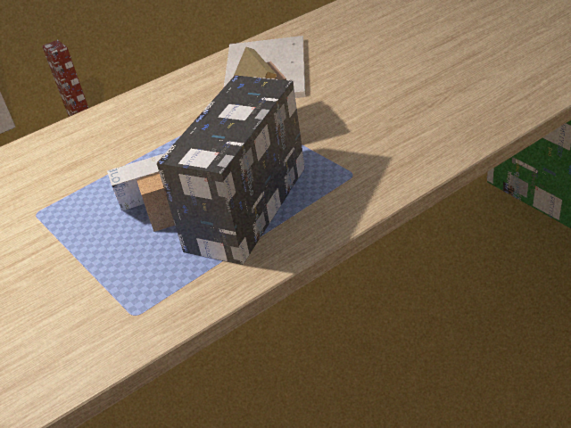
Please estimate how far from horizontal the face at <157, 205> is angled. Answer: 90 deg.
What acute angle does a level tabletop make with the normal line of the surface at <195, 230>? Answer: 0 deg.
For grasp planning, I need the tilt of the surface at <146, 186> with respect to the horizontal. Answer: 0 deg.
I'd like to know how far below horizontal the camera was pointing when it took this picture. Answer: 39 deg.
